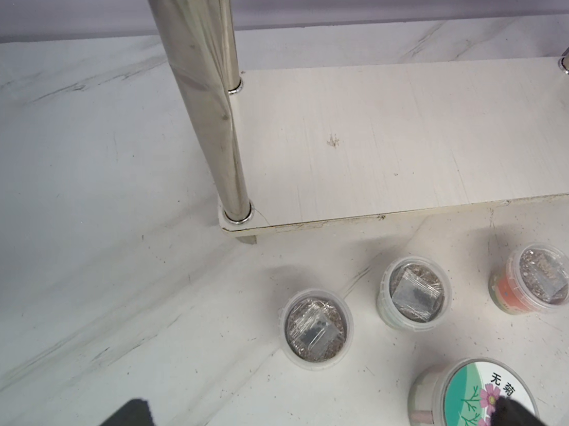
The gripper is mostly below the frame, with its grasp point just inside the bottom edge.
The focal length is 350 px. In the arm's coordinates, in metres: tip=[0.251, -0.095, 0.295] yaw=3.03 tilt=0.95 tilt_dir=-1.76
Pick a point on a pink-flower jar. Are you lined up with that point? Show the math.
Pink-flower jar: pixel (456, 416)
Spot straight below the gripper: (299, 415)
Gap right in the image ~ 0.123 m
Gap up in the image ~ -0.001 m
Image right, in the arm's axes = (cos(yaw), sin(yaw)) = (cos(3.03), sin(3.03)) = (-0.994, 0.111)
Image up, in the arm's axes = (-sin(yaw), cos(yaw)) = (-0.111, -0.994)
Move = gap right * image right + gap up * image up = 0.123 * (-0.994, 0.111) + (-0.001) * (-0.111, -0.994) = (-0.122, 0.015) m
Target = tip + move = (0.251, -0.095) + (-0.122, 0.015) = (0.129, -0.080) m
Distance to move = sqrt((-0.122)**2 + 0.015**2) = 0.123 m
Lined up (within 0.02 m)? 0.123 >= 0.02, so no
